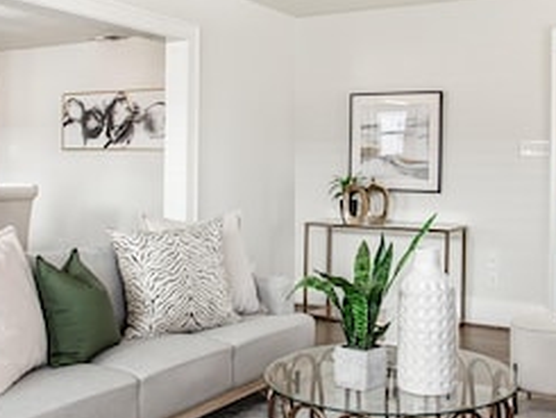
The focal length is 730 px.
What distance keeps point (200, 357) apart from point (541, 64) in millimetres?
3376

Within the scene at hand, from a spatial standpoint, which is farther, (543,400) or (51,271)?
(543,400)

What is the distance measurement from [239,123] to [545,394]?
3.00m

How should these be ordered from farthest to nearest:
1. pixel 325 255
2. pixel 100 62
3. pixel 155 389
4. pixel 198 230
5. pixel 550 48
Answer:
pixel 100 62, pixel 325 255, pixel 550 48, pixel 198 230, pixel 155 389

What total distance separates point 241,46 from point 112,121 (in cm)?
209

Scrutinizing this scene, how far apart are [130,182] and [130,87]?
2.93ft

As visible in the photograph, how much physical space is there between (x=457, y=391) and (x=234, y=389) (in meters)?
1.20

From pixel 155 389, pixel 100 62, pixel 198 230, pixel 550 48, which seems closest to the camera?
pixel 155 389

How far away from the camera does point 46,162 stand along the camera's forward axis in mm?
7538

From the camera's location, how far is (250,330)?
11.1 feet

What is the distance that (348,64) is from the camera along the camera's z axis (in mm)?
5870

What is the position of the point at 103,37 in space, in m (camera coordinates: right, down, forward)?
(-1.61, -1.60, 6.88)

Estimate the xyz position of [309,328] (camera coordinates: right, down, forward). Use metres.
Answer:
(0.17, 0.59, 3.67)

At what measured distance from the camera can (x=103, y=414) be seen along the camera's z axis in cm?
256

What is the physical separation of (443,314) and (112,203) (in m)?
5.19

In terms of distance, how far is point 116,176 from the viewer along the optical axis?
23.1 feet

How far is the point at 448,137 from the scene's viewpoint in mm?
5442

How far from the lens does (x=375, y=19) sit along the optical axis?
5.72 meters

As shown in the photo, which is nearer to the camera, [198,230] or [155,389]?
[155,389]

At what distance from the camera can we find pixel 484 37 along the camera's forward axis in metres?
5.25

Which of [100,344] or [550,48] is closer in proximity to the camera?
[100,344]

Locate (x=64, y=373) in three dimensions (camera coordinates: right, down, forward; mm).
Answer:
(-739, 572, 2665)

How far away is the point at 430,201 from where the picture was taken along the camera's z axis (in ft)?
18.2
